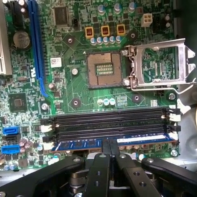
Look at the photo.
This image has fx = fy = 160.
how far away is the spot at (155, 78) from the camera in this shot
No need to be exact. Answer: 0.20 meters
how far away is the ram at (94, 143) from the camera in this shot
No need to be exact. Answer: 0.18 meters
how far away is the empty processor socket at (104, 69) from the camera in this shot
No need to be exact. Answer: 0.20 meters
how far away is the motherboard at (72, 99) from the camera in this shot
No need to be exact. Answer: 0.20 meters
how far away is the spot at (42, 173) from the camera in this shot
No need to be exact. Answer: 0.09 meters
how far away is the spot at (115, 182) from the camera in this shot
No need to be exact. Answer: 0.11 meters
